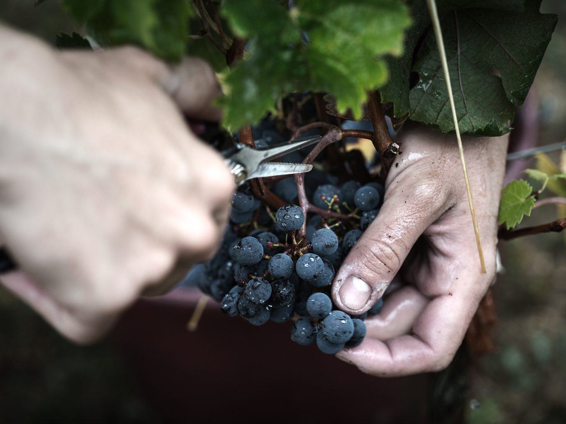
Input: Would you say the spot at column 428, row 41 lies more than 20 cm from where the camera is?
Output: Yes.
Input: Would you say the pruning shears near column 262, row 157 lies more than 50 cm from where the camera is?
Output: No.
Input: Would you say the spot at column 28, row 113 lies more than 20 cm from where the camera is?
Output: Yes.
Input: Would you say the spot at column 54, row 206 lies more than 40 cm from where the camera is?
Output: No.
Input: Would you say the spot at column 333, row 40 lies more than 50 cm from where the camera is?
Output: No.
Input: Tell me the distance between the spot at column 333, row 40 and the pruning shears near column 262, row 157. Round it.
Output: Roughly 8 cm.
